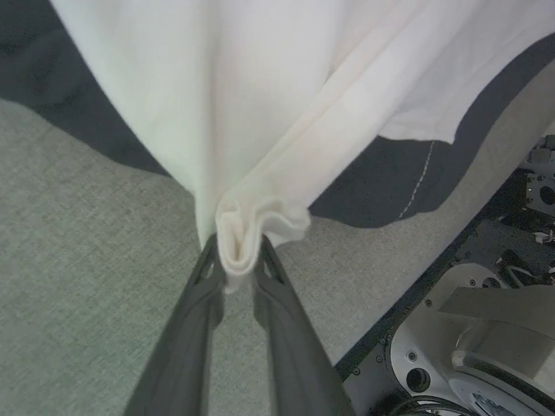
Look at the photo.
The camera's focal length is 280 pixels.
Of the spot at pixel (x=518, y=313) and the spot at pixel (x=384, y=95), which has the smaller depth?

The spot at pixel (x=384, y=95).

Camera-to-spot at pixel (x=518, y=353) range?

About 25.5cm.

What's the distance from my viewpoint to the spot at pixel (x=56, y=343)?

About 10.2cm.

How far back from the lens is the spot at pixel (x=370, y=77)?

About 13.6cm.

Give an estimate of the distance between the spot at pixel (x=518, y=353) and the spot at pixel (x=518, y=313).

About 4.3cm.

